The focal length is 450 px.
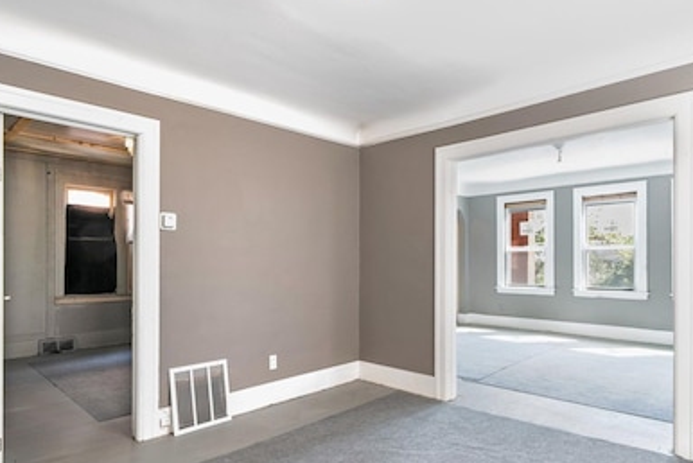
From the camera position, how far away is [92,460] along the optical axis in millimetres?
2535

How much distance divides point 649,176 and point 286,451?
651 cm

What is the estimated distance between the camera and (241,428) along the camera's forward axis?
3.10 metres

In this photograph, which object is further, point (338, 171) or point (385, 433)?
point (338, 171)

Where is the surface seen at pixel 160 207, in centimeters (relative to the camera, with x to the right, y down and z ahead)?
(-130, -15, 308)

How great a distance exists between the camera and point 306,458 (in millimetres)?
2580

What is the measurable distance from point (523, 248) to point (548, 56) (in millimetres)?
5431

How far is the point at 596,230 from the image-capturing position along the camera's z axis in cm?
718

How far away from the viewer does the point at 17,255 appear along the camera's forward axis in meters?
5.45

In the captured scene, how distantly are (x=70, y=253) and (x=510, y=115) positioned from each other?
5.59 m

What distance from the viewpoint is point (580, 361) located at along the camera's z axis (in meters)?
5.24

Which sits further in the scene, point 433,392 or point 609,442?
point 433,392

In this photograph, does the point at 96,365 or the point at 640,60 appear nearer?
the point at 640,60

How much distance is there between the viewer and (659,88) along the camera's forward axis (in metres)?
2.94

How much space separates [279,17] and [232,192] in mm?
1420

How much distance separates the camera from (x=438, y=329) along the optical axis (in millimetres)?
3852

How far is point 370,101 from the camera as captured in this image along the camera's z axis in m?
3.84

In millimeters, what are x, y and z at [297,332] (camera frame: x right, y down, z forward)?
(-450, 929, 3912)

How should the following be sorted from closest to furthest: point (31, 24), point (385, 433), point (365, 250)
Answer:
point (31, 24)
point (385, 433)
point (365, 250)

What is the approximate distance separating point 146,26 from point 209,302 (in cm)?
185

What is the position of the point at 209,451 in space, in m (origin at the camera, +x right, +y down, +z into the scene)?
(-0.88, 1.41, 2.69)

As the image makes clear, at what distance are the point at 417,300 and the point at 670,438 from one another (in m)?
2.02

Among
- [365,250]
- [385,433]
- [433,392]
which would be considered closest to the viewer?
[385,433]
